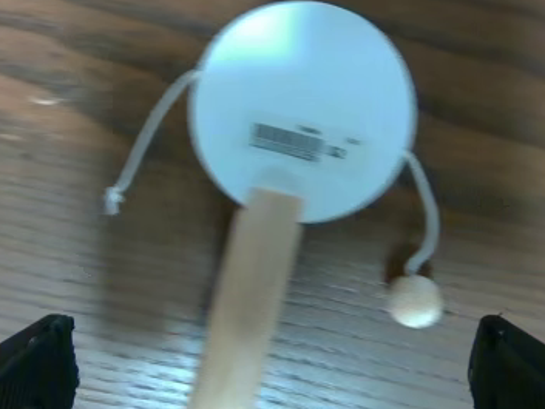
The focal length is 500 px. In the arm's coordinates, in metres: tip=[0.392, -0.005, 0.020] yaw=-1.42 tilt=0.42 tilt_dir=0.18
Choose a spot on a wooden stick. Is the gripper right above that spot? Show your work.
Wooden stick: pixel (266, 233)
Spot straight below the gripper: (261, 316)
Offset right in the picture ~ 0.001 m
Offset up in the picture ~ 0.019 m
Picture right, in the arm's axes = (cos(yaw), sin(yaw)) = (cos(-1.42), sin(-1.42)) = (0.150, -0.989)
Picture up, in the arm's axes = (-sin(yaw), cos(yaw)) = (0.989, 0.150)
Move = offset right * picture right + offset up * picture up = 0.001 * (0.150, -0.989) + 0.019 * (0.989, 0.150) = (0.019, 0.002) m
Goal = tip + move = (0.392, -0.005) + (0.019, 0.002) = (0.411, -0.003) m
Distance to move = sqrt(0.019**2 + 0.002**2) = 0.019 m
Lined up (within 0.02 m)? 0.019 < 0.02, so yes
